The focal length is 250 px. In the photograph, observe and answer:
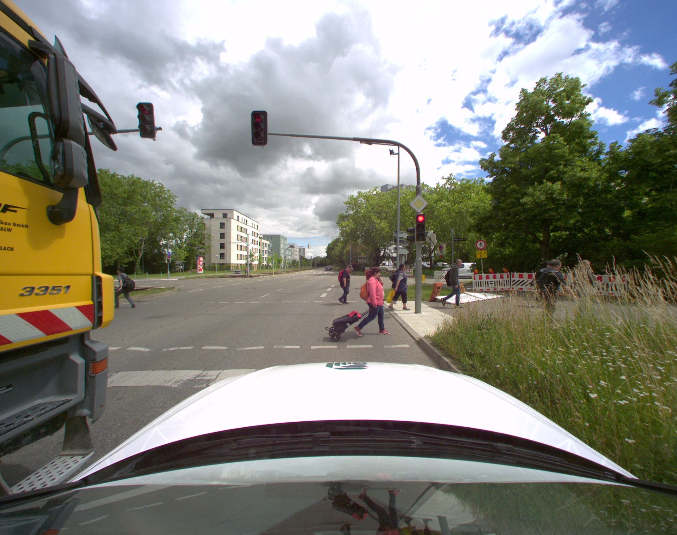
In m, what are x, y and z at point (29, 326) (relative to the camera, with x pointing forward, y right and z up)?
(1.35, -1.68, -0.32)

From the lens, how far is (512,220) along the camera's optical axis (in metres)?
17.0

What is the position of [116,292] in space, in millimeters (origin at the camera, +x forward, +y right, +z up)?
(1795, -1609, -184)

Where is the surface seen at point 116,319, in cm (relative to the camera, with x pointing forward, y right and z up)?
(179, -160, -37)

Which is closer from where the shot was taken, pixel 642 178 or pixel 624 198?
pixel 642 178

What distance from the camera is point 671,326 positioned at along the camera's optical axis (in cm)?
311

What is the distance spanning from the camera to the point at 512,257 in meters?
17.6

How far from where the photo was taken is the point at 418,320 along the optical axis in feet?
22.5

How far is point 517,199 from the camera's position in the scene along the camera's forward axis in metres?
14.1

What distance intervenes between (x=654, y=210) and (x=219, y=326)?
17363 millimetres

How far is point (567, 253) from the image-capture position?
15.3 metres

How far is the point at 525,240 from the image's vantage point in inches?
645

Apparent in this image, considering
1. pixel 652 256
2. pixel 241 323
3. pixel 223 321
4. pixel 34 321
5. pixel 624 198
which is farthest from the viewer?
pixel 624 198

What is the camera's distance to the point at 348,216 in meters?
44.1

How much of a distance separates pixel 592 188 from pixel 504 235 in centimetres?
682

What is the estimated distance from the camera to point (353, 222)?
43.9m

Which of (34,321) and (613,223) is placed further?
(613,223)

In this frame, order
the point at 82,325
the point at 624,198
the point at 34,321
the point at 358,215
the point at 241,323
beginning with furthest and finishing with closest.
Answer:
the point at 358,215, the point at 624,198, the point at 241,323, the point at 82,325, the point at 34,321

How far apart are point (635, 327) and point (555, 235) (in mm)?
15562

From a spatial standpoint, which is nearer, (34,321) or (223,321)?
(34,321)

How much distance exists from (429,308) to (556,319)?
16.3 feet

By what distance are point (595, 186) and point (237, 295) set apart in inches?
756

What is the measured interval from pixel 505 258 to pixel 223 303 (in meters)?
19.1
